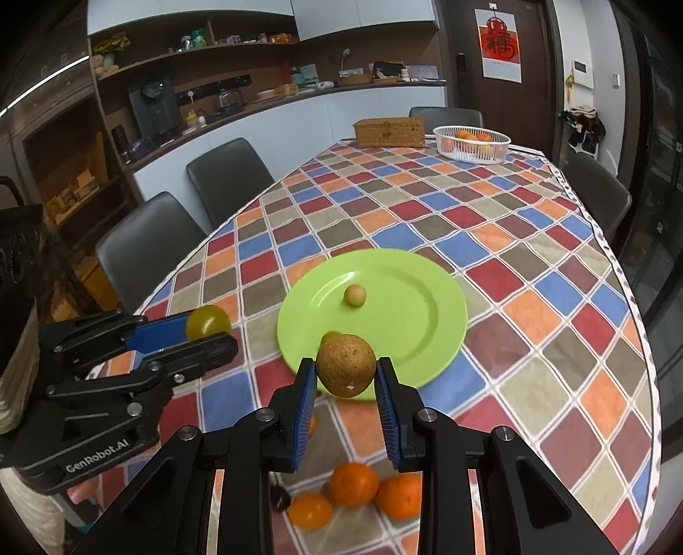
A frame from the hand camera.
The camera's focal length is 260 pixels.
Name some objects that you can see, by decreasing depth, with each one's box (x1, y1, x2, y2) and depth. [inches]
- dark gray chair: [187, 137, 274, 229]; 38.8 in
- dark gray chair: [409, 107, 484, 134]; 38.5 in
- brown woven box: [354, 117, 425, 148]; 30.7 in
- dark gray chair: [96, 192, 206, 313]; 26.3 in
- white plastic basket: [434, 126, 511, 164]; 23.8 in
- green plate: [277, 248, 467, 387]; 11.8 in
- dark purple fruit: [270, 484, 292, 512]; 6.5 in

